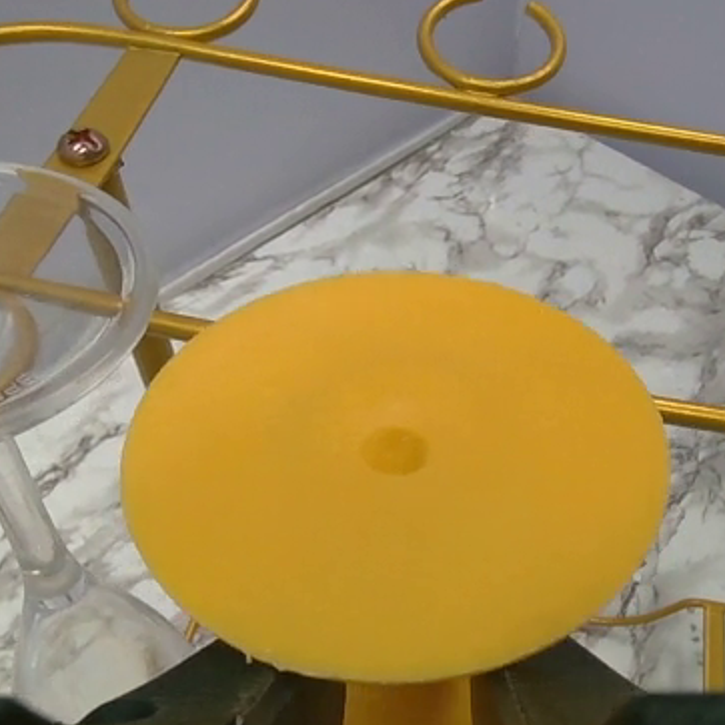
**The rack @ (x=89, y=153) is on the left or the right of the end effector?**
Left.

**Distance from the jaw tips to the rack along the approach axis, in centimeters?**
6.1 centimetres.

